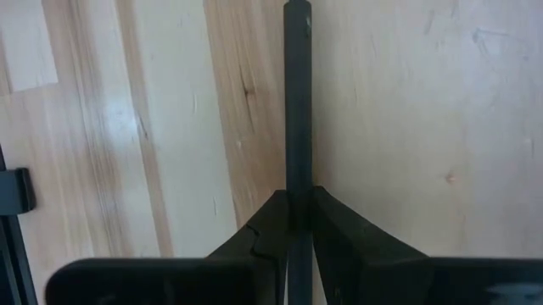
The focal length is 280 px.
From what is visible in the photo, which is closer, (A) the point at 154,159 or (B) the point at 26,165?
(A) the point at 154,159

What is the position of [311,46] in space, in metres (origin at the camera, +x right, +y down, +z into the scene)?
(0.012, -0.034, 0.087)

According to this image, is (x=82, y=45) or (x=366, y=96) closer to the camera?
(x=366, y=96)

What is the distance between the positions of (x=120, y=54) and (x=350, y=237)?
0.108 meters

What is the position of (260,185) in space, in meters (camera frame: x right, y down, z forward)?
(-0.004, 0.012, 0.103)

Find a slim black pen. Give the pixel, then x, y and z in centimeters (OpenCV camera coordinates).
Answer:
[298,102], at (0.8, -1.7, 8.9)

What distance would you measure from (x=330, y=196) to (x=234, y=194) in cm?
3.6

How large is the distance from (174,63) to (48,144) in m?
0.078

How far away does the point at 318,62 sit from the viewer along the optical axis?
8.8 centimetres

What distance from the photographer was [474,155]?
8.3 cm

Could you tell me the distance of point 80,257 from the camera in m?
0.135

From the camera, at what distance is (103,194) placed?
0.124 meters

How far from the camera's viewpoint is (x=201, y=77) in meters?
0.102

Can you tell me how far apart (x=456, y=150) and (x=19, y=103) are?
181 mm

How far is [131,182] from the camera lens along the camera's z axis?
0.390ft

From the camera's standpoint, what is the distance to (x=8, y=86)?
0.128m

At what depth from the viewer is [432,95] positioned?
0.272 feet

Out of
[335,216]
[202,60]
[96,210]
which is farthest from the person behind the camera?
[96,210]
